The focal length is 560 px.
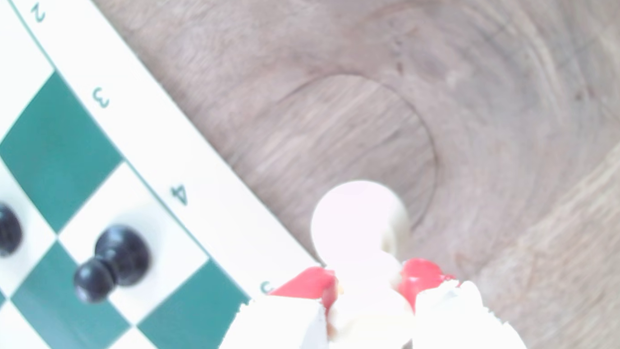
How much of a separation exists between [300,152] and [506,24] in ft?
0.228

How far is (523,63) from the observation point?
0.485 feet

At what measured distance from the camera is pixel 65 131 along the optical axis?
0.510 ft

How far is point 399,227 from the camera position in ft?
0.468

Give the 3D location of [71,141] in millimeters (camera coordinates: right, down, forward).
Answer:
(-74, -10, 156)

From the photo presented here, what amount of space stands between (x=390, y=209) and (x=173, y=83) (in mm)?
70

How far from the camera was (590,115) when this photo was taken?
0.149 m

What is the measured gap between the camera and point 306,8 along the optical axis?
0.149 m

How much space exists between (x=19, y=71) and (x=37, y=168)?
0.032 meters

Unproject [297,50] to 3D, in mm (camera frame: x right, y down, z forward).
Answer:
(-4, -34, 151)

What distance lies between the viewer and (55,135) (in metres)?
0.156

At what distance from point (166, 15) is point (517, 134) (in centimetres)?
10.7

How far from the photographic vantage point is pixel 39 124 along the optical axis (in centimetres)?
15.6

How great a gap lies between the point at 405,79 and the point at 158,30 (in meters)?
0.072

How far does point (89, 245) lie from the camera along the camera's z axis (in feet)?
0.528

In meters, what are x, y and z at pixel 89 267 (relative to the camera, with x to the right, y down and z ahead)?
(-0.059, 0.025, 0.135)

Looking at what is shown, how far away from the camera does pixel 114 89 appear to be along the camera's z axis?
15.3 cm

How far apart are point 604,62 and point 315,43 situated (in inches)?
3.46
